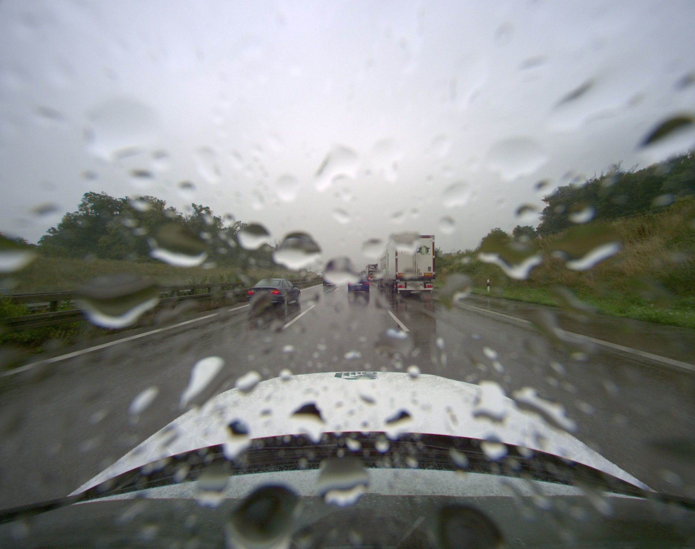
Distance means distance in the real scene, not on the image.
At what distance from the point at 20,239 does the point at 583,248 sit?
267 feet

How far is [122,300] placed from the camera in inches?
395

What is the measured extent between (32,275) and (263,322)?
113 feet

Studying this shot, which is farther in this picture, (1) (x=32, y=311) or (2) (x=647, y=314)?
(2) (x=647, y=314)

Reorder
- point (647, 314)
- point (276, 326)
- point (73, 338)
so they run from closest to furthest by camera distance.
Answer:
1. point (73, 338)
2. point (647, 314)
3. point (276, 326)

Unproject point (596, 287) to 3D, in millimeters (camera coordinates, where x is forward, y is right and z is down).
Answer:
(13110, 12778, 663)

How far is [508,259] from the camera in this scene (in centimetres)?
2574

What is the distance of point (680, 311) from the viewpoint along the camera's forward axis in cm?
831

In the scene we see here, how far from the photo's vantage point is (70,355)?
5.39m

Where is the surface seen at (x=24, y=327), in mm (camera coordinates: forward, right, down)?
(5657, -6823, 1101)

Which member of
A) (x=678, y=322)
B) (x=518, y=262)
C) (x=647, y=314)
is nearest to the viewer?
(x=678, y=322)

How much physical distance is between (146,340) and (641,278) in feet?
62.7

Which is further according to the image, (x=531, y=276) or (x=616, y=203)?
(x=616, y=203)

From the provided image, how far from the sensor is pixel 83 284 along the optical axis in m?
31.7

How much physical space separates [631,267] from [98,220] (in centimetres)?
10402

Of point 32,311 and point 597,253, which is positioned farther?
point 597,253

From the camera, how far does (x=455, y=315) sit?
52.0 feet

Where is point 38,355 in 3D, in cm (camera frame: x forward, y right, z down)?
(559, -644, 168)

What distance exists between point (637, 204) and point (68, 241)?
159m

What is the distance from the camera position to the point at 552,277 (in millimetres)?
16644

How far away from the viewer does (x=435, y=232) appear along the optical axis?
1676 cm

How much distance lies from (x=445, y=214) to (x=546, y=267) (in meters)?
8.19

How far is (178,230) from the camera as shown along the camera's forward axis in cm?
7440
